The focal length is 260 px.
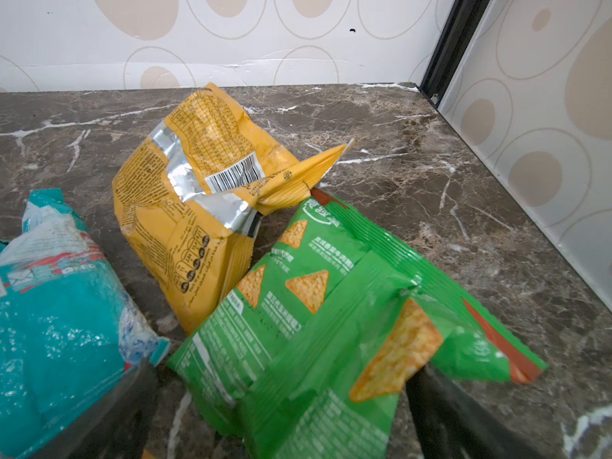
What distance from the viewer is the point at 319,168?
5.60 inches

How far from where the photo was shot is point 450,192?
261 mm

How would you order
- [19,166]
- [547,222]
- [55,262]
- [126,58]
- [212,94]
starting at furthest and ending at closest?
[126,58], [547,222], [19,166], [212,94], [55,262]

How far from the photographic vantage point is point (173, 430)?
0.422 ft

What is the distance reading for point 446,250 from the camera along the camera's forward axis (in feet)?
0.720

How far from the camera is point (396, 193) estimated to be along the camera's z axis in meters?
0.254

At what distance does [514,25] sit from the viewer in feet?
1.072

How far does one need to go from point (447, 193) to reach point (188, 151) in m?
0.233

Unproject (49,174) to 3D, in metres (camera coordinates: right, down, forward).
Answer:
(-0.250, -0.050, 0.227)

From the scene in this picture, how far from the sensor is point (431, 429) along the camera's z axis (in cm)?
8.5

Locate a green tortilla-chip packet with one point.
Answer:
(314, 318)

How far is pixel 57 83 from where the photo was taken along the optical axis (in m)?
0.341

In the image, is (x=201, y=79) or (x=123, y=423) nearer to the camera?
(x=123, y=423)

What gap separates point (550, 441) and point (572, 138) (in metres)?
0.268

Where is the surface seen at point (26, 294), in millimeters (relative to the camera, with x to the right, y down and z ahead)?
(-138, 30, 114)

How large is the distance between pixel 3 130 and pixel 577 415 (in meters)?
0.543

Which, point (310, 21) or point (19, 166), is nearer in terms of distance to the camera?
point (19, 166)
